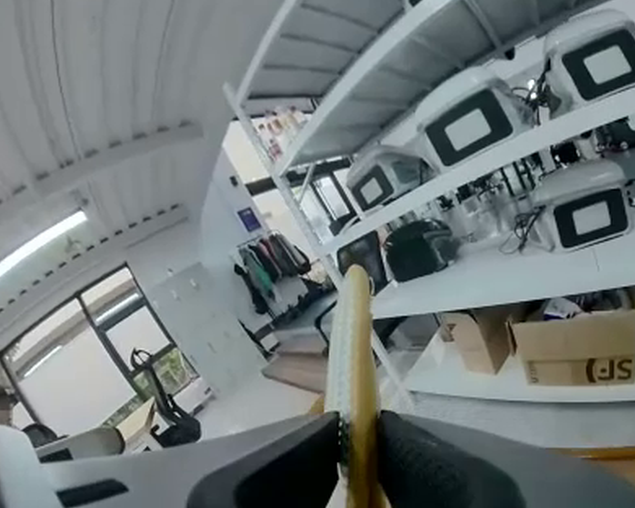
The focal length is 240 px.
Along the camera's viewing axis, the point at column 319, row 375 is 2.01 m out.
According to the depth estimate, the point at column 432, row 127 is 0.67 m from the camera.
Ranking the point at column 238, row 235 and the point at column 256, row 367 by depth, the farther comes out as the point at column 238, row 235.
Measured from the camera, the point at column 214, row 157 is 2.89 m away.
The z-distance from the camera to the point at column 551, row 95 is 0.47 m.
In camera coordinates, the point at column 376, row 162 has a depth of 0.99 m.
